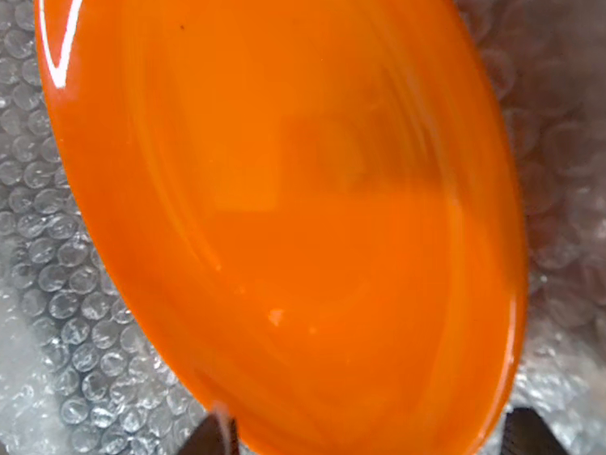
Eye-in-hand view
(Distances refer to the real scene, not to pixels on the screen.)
Straight-line distance, the spot at pixel x=397, y=432 to the spot at pixel x=106, y=234: 4.0 inches.
Looking through the camera, the spot at pixel x=106, y=234 is about 6.9 inches away.
The spot at pixel x=43, y=322 has a depth from the camera of 10.6 inches.
